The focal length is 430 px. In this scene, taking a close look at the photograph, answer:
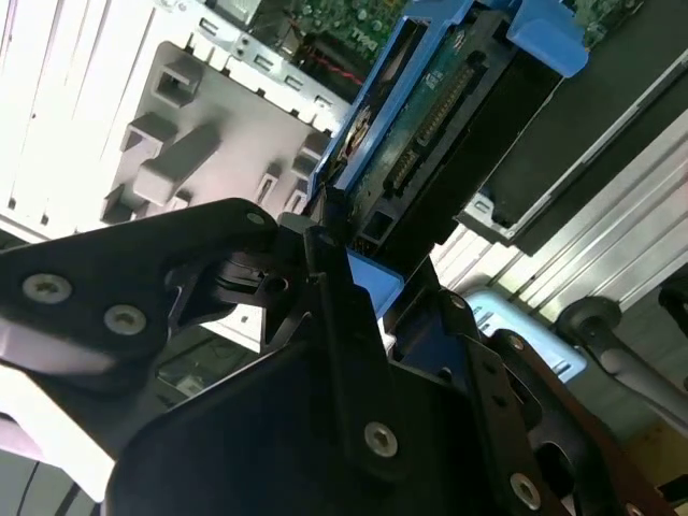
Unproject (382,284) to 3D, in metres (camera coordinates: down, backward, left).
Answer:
(0.008, -0.126, -0.012)

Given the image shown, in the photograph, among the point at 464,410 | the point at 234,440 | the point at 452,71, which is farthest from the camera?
the point at 452,71

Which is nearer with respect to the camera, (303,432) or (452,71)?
(303,432)

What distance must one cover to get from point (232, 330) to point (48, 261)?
561mm

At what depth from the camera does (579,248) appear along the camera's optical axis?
521mm

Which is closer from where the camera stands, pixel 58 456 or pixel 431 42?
pixel 58 456

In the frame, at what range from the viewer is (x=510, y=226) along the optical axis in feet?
1.059

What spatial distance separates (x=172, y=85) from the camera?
41.4 centimetres

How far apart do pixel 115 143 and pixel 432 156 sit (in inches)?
18.33

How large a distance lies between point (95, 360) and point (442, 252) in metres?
0.497

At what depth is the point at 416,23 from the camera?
0.533 feet

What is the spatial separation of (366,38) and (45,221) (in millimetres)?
450

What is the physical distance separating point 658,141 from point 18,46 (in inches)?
26.48

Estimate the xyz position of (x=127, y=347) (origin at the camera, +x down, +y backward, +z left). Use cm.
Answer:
(1.4, -6.3, 3.2)

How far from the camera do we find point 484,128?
0.111 metres

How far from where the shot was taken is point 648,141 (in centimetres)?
27.8

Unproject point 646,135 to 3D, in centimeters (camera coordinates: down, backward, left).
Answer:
(-7.9, -27.7, -20.0)

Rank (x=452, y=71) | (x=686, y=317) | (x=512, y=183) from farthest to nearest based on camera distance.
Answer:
(x=686, y=317)
(x=512, y=183)
(x=452, y=71)

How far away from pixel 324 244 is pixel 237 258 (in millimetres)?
22

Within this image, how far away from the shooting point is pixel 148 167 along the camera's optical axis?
33.4 cm

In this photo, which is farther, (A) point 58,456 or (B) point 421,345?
(B) point 421,345

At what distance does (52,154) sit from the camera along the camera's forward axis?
48.6 cm

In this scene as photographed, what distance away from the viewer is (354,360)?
0.249 ft
